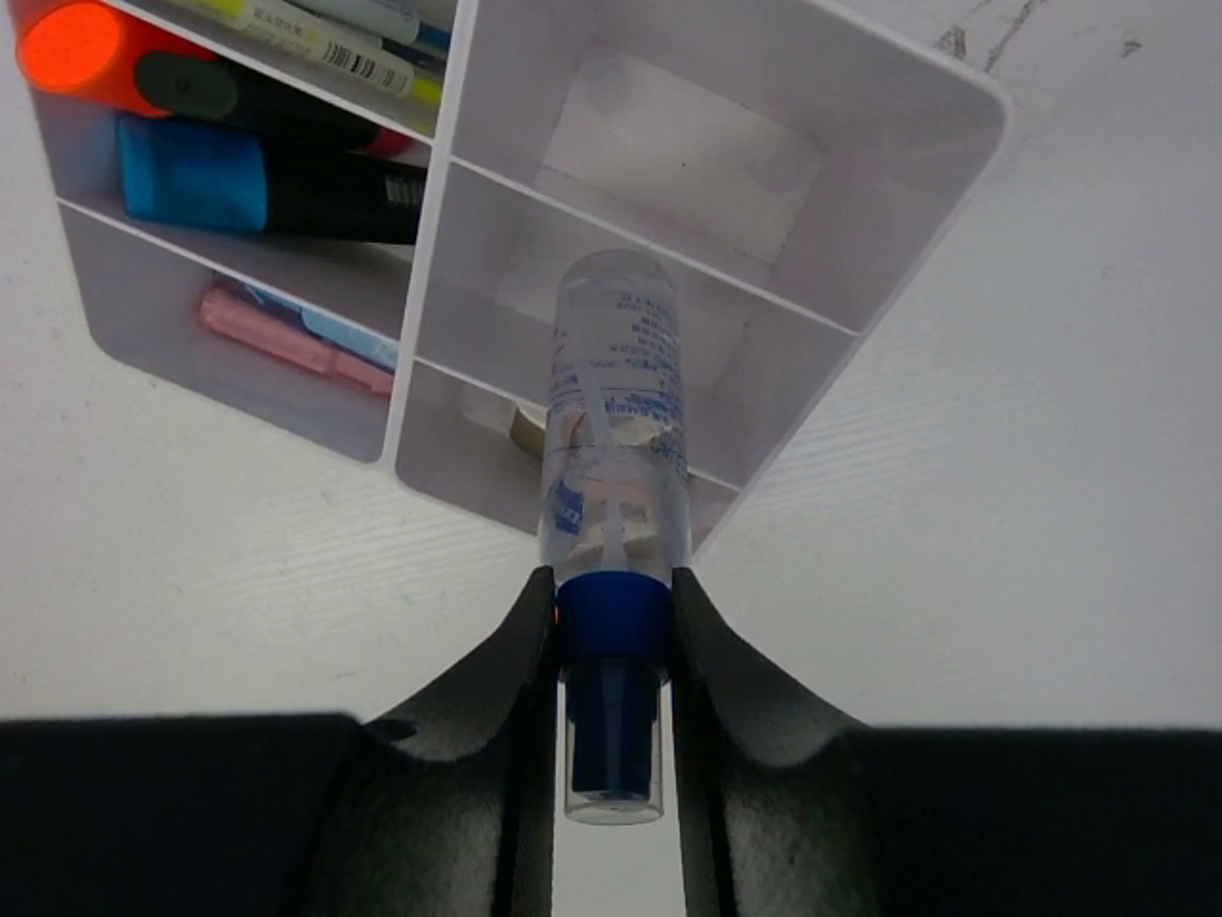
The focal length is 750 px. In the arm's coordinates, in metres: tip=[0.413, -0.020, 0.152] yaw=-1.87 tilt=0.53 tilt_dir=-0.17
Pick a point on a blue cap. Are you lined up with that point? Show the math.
Blue cap: pixel (613, 616)
Going straight down, the gripper lands at: (618, 560)
Error right in the image ≈ 0.002 m
Error up in the image ≈ 0.004 m
Image right, in the arm's axes = (cos(yaw), sin(yaw)) = (cos(-1.87), sin(-1.87)) = (-0.295, -0.956)
Image up, in the arm's axes = (-sin(yaw), cos(yaw)) = (0.956, -0.295)
Move = error right * image right + error up * image up = 0.002 * (-0.295, -0.956) + 0.004 * (0.956, -0.295) = (0.003, -0.003) m
Goal = tip + move = (0.413, -0.020) + (0.003, -0.003) = (0.416, -0.023) m
Distance to move = sqrt(0.003^2 + (-0.003)^2) = 0.004 m
Lined up (within 0.02 m)? 0.004 < 0.02, so yes
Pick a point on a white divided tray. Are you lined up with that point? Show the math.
White divided tray: pixel (669, 153)
Going straight down, the gripper lands at: (618, 560)
Error right in the image ≈ 0.005 m
Error up in the image ≈ 0.082 m
Image right, in the arm's axes = (cos(yaw), sin(yaw)) = (cos(-1.87), sin(-1.87)) = (-0.295, -0.956)
Image up, in the arm's axes = (-sin(yaw), cos(yaw)) = (0.956, -0.295)
Move = error right * image right + error up * image up = 0.005 * (-0.295, -0.956) + 0.082 * (0.956, -0.295) = (0.077, -0.029) m
Goal = tip + move = (0.413, -0.020) + (0.077, -0.029) = (0.490, -0.049) m
Distance to move = sqrt(0.077^2 + (-0.029)^2) = 0.082 m
Lined up (within 0.02 m)? 0.082 >= 0.02, so no
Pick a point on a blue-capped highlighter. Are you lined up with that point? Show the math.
Blue-capped highlighter: pixel (191, 172)
Going straight down, the gripper lands at: (618, 560)
Error right in the image ≈ -0.115 m
Error up in the image ≈ 0.075 m
Image right, in the arm's axes = (cos(yaw), sin(yaw)) = (cos(-1.87), sin(-1.87)) = (-0.295, -0.956)
Image up, in the arm's axes = (-sin(yaw), cos(yaw)) = (0.956, -0.295)
Move = error right * image right + error up * image up = -0.115 * (-0.295, -0.956) + 0.075 * (0.956, -0.295) = (0.106, 0.088) m
Goal = tip + move = (0.413, -0.020) + (0.106, 0.088) = (0.519, 0.068) m
Distance to move = sqrt(0.106^2 + 0.088^2) = 0.138 m
Lined up (within 0.02 m)? 0.138 >= 0.02, so no
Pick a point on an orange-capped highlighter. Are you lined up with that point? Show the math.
Orange-capped highlighter: pixel (77, 42)
Going straight down, the gripper lands at: (618, 560)
Error right in the image ≈ -0.114 m
Error up in the image ≈ 0.099 m
Image right, in the arm's axes = (cos(yaw), sin(yaw)) = (cos(-1.87), sin(-1.87)) = (-0.295, -0.956)
Image up, in the arm's axes = (-sin(yaw), cos(yaw)) = (0.956, -0.295)
Move = error right * image right + error up * image up = -0.114 * (-0.295, -0.956) + 0.099 * (0.956, -0.295) = (0.128, 0.080) m
Goal = tip + move = (0.413, -0.020) + (0.128, 0.080) = (0.541, 0.060) m
Distance to move = sqrt(0.128^2 + 0.080^2) = 0.151 m
Lined up (within 0.02 m)? 0.151 >= 0.02, so no
